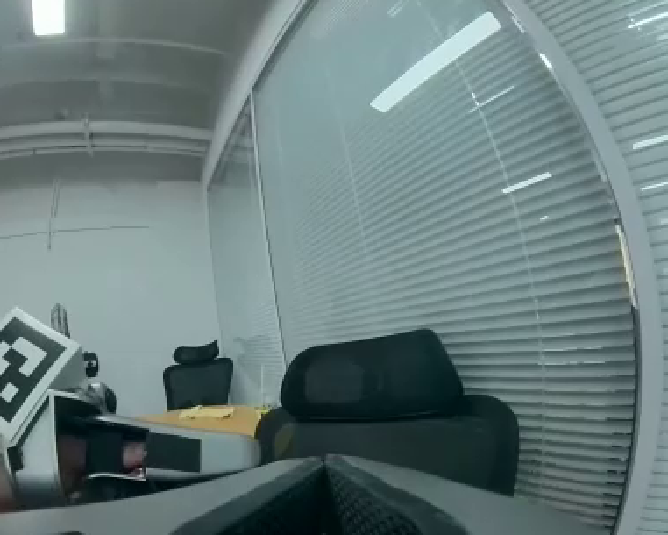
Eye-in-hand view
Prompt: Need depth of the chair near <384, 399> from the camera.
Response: 44.3 centimeters

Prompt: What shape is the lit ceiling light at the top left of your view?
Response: The ceiling light is rectangular.

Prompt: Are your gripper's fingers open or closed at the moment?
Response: My gripper looks closed, with its fingertips meeting.

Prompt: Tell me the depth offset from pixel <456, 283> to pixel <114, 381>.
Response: 94.8 centimeters

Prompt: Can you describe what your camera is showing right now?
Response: I see an office-like room with black chairs that have headrests, a yellowish-brown table, a glass partition with horizontal blinds, and a device with a black-and-white square marker on the left.

